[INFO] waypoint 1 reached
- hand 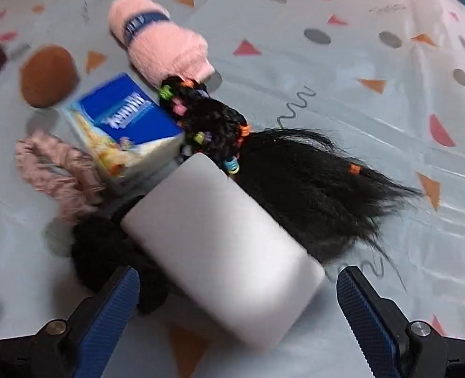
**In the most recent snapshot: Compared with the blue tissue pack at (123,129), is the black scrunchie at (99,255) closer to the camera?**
Yes.

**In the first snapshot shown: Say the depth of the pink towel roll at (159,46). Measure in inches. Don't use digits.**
Seven inches.

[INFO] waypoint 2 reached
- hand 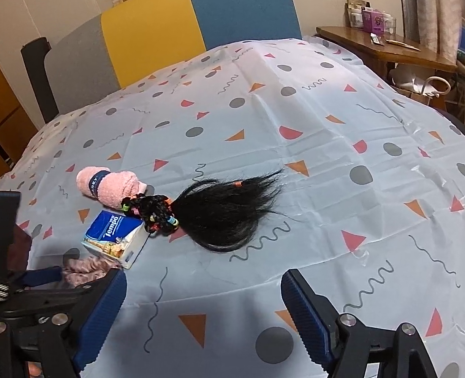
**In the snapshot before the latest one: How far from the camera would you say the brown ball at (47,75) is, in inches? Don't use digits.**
Six inches.

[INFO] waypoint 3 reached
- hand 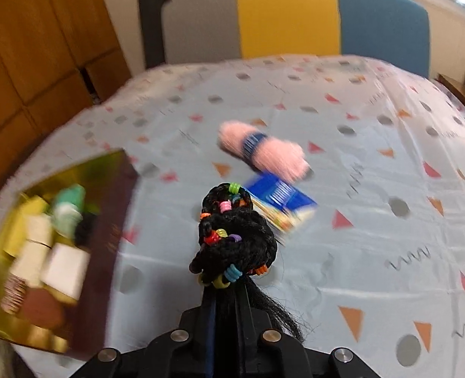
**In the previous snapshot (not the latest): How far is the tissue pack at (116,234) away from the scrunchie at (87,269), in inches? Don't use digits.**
Two inches.

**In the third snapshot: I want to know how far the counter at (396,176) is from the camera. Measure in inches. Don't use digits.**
Eleven inches.

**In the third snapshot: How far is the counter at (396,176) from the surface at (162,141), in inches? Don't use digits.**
Fifteen inches.

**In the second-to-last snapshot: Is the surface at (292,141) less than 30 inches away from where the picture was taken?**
Yes.

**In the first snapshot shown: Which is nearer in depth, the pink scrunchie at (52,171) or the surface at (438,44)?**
The pink scrunchie at (52,171).

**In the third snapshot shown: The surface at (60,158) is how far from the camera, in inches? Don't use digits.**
Nineteen inches.

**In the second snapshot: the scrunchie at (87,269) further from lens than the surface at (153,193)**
No.

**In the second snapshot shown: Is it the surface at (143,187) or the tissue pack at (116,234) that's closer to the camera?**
The tissue pack at (116,234).

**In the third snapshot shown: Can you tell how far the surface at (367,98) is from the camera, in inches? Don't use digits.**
Sixteen inches.

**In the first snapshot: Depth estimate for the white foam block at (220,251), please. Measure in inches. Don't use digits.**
Five inches.

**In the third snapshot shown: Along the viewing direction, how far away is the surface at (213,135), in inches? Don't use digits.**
Fifteen inches.

